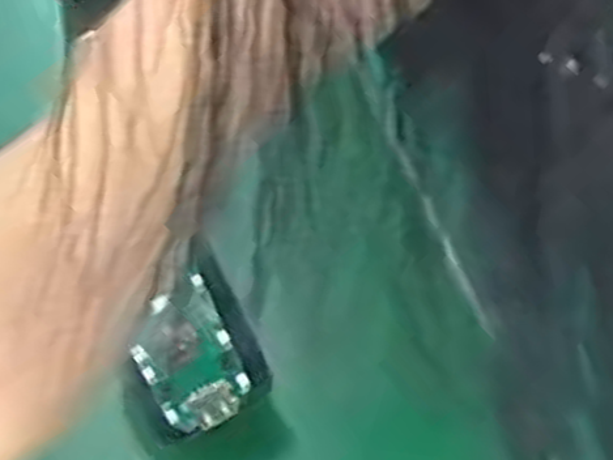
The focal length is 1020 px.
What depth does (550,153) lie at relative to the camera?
1.260 feet

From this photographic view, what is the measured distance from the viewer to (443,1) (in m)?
0.343

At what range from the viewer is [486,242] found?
1.274ft

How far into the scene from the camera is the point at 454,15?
347 mm

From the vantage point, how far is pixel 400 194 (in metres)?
0.414
